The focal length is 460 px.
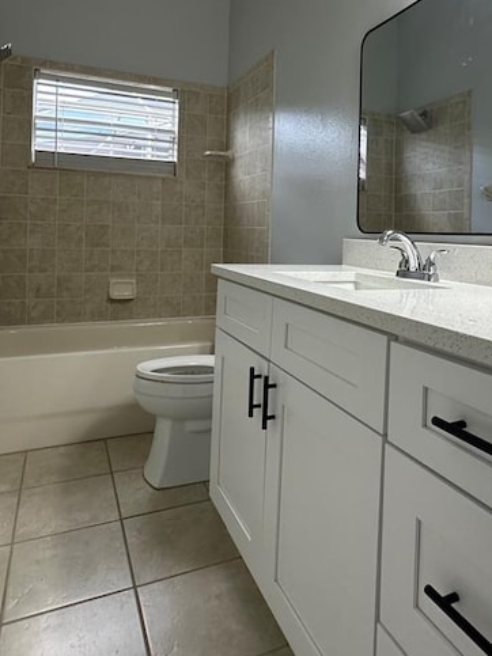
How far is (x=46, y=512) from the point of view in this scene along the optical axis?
181 centimetres

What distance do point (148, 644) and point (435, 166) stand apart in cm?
145

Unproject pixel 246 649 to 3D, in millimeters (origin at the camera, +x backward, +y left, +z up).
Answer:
(-1266, -10, -714)

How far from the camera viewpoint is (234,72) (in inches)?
108

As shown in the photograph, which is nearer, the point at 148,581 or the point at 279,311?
the point at 279,311

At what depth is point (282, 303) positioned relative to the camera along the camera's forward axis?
1095mm

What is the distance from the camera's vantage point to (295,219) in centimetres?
214

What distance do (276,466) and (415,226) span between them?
0.83m

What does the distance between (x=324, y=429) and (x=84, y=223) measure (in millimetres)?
2316

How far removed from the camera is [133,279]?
9.68 feet

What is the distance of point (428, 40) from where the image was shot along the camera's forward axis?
1253mm

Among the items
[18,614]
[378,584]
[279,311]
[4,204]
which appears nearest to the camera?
[378,584]

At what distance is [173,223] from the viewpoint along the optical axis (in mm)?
2972

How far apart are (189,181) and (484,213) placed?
215cm

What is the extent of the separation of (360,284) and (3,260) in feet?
7.05

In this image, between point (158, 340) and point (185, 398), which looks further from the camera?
point (158, 340)

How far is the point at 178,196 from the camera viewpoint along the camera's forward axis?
2950 millimetres

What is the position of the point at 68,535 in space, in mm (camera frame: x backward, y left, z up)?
(-1673, 548, -615)

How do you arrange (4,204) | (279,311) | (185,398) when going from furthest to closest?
(4,204)
(185,398)
(279,311)

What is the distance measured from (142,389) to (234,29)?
233 cm

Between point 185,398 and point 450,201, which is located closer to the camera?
point 450,201

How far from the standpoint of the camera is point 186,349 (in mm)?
2511

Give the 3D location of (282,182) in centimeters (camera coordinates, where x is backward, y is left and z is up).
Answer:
(-224, -19, 75)
